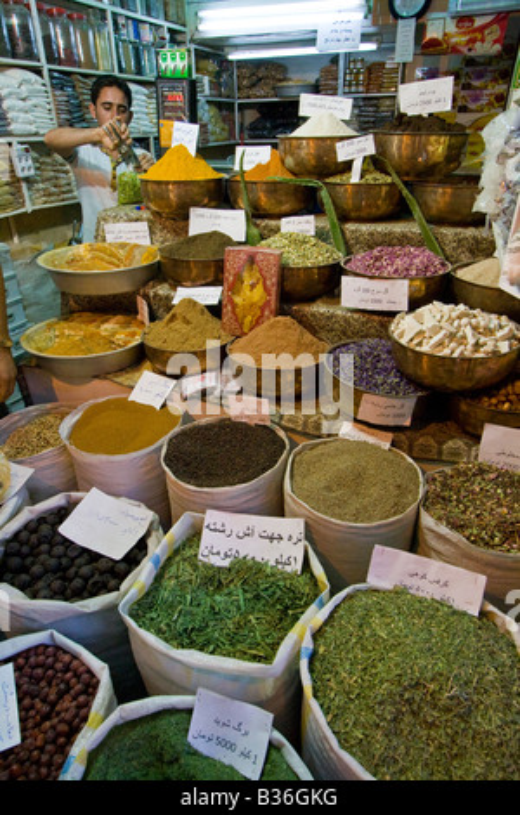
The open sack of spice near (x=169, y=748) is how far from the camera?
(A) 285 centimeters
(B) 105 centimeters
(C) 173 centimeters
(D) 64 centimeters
(B) 105 centimeters
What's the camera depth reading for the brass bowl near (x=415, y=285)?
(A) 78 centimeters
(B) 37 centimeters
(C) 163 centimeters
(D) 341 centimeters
(C) 163 centimeters
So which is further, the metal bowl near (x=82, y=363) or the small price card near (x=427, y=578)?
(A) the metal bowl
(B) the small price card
(A) the metal bowl
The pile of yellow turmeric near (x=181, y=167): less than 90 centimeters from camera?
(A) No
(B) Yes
(A) No
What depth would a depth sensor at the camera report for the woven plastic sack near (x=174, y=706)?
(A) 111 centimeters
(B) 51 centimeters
(A) 111 centimeters
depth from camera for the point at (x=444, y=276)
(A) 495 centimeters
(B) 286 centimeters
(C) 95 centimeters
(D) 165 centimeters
(D) 165 centimeters
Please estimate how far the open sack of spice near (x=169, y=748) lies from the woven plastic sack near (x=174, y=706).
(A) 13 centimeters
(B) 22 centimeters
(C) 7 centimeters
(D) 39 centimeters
(C) 7 centimeters
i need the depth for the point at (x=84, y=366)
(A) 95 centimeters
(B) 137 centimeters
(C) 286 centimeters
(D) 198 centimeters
(D) 198 centimeters
